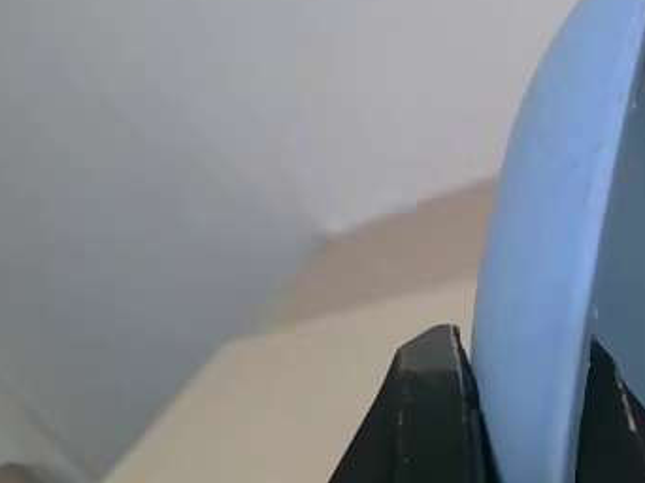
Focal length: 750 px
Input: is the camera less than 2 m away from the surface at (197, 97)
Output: yep
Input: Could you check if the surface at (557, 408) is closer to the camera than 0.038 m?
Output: nope
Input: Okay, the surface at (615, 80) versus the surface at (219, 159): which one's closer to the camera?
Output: the surface at (615, 80)
